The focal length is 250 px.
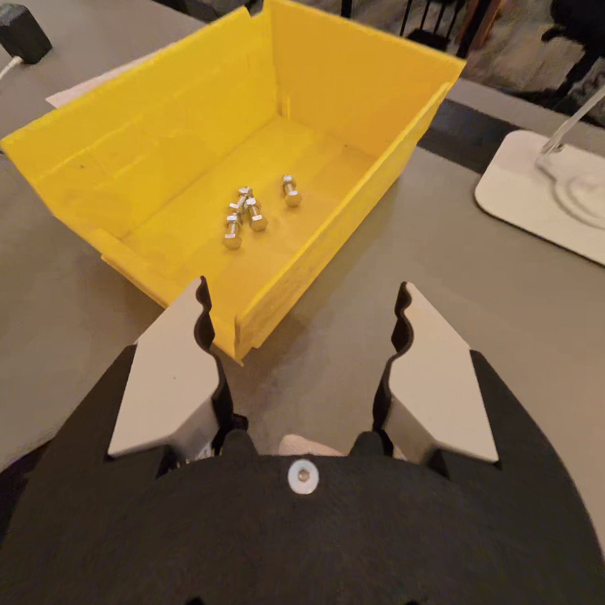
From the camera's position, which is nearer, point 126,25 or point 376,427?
point 376,427

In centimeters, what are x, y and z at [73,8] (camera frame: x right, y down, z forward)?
(-54.4, -69.9, 60.2)

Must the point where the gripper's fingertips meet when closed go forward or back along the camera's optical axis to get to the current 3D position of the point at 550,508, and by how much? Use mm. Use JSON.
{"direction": "back", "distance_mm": 103}

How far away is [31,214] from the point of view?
0.28 metres

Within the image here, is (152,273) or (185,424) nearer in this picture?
(185,424)

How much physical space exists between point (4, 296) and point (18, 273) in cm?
2.4

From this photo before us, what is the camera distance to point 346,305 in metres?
0.24

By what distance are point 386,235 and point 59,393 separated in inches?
12.78

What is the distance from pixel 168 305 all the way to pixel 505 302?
290 mm

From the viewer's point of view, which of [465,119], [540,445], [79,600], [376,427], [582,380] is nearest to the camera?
[79,600]

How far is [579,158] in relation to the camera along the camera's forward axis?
0.31 meters

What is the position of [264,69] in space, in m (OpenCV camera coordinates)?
(-0.044, -0.268, 0.292)

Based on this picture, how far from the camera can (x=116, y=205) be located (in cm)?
23.9

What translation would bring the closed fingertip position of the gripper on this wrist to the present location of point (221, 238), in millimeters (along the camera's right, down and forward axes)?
(-84, -52, 110)

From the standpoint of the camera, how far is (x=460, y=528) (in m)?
0.04

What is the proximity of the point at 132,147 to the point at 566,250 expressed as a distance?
433 millimetres

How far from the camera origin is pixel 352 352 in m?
0.22

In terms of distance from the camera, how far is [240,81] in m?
0.28

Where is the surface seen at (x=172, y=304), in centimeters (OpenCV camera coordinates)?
(-5.4, 0.1, 10.5)

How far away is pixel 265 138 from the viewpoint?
0.32 meters

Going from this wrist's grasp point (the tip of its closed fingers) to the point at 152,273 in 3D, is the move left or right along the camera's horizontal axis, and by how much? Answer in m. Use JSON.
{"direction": "left", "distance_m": 0.112}

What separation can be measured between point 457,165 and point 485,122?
0.340ft

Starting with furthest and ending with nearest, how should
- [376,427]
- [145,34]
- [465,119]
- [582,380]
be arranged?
[145,34], [465,119], [582,380], [376,427]

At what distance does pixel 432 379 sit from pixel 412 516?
1.52 inches

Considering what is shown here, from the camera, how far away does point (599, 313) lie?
233 millimetres

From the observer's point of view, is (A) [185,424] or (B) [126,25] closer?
(A) [185,424]

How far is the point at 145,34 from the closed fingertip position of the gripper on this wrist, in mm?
773
